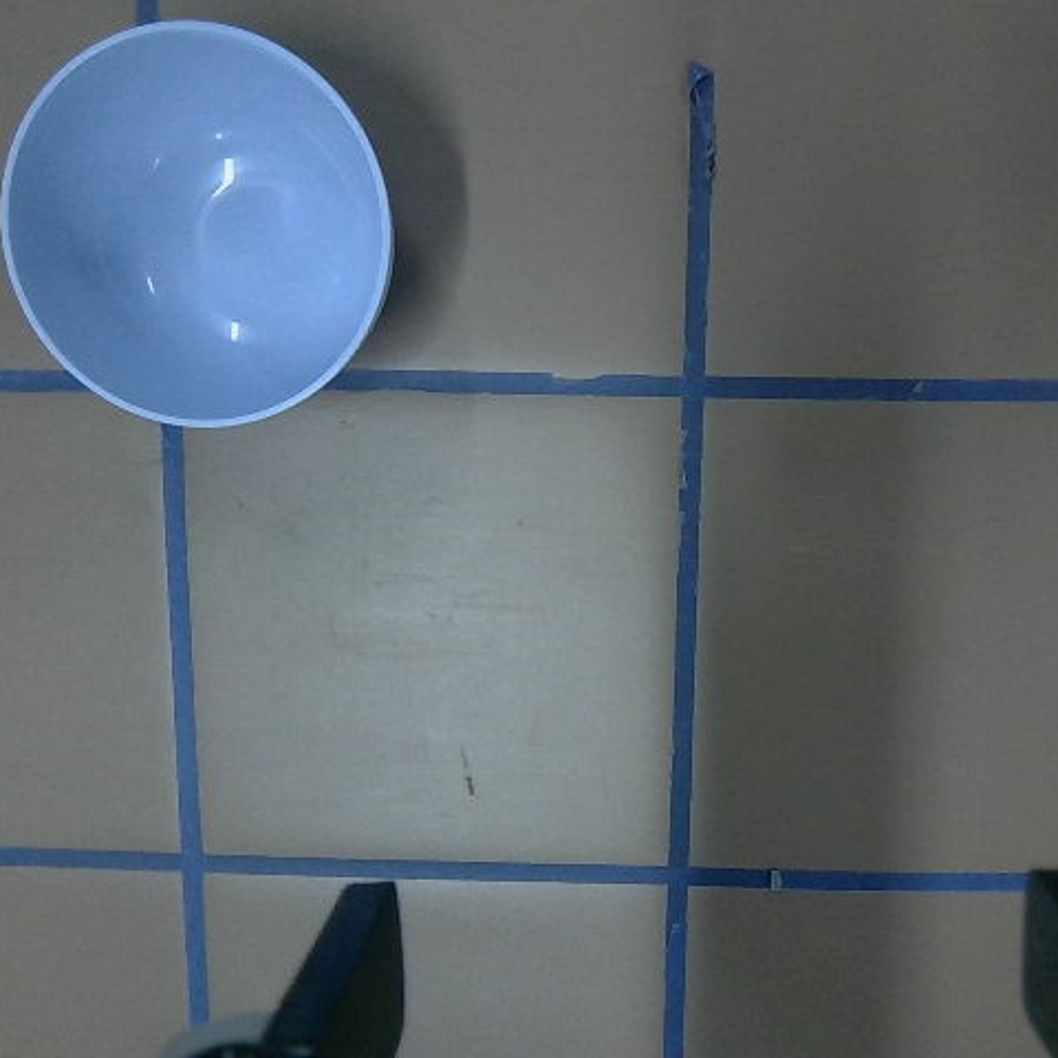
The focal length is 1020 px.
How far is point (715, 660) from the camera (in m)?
0.487
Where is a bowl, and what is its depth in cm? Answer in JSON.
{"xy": [201, 230], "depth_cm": 44.8}
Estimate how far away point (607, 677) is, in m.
0.490
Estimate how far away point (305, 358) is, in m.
0.432
